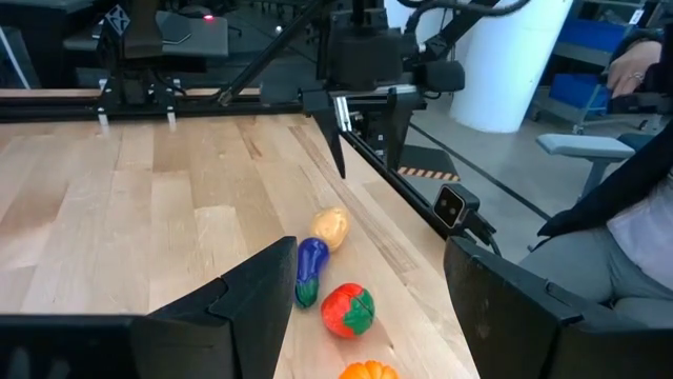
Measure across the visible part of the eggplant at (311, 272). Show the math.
Real span ≈ 6.7 cm
Endpoints: (309, 305), (314, 238)
Apparent span = sqrt((314 - 309)^2 + (305 - 238)^2) = 67 px
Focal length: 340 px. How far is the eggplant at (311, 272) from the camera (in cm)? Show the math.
Distance from the camera = focal length * real span / apparent span = 340 * 6.7 / 67 = 34.0 cm
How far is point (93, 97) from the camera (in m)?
0.63
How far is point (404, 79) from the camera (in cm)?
31.9
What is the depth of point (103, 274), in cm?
31.7
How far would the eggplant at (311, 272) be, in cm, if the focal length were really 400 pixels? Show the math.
Distance from the camera = focal length * real span / apparent span = 400 * 6.7 / 67 = 40.0 cm
